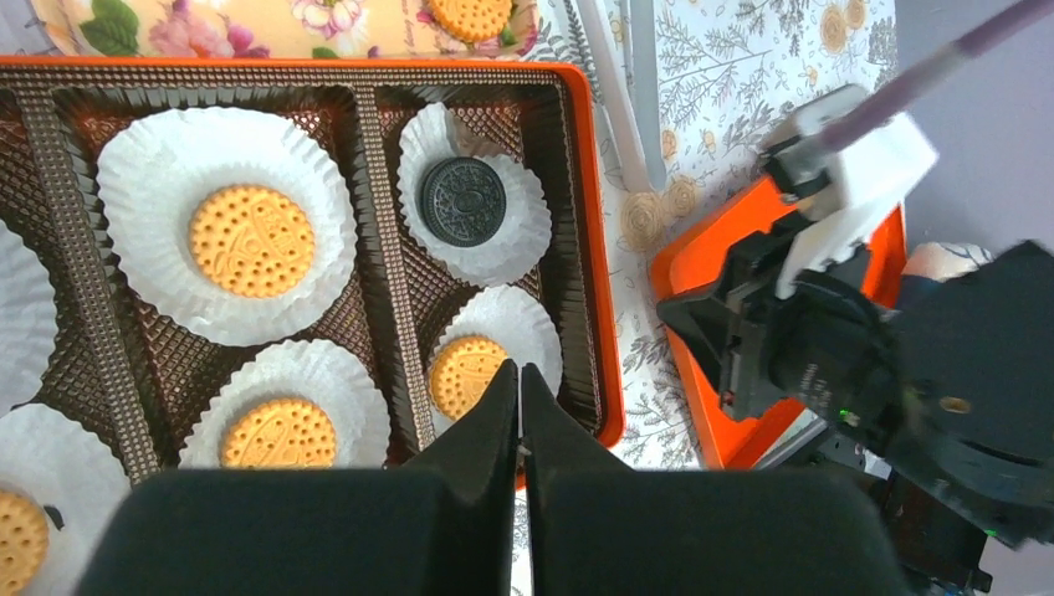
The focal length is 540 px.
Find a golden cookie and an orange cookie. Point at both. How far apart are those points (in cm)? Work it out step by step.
Golden cookie: pixel (250, 229), depth ≈ 22.6 cm
Orange cookie: pixel (470, 359), depth ≈ 28.6 cm
Offset across the image ≈ 10.7 cm
Depth offset = 28.6 − 22.6 = 6.0 cm
Distance = √(offset across the image² + depth offset²) = √(10.7² + 6.0²) = 12.3 cm
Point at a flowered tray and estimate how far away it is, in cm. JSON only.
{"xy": [97, 27], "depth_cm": 20.4}
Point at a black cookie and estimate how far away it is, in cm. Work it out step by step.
Position in the image: (462, 191)
Edges: (462, 158), (462, 246)
Span in the image = 246 − 158 = 88 px
True span ≈ 4.5 cm
Distance from the camera = focal length × true span / span in the image = 540 × 4.5 / 88 = 27.6 cm
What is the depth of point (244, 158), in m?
0.223
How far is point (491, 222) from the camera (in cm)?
28.4
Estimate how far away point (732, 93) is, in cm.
40.3
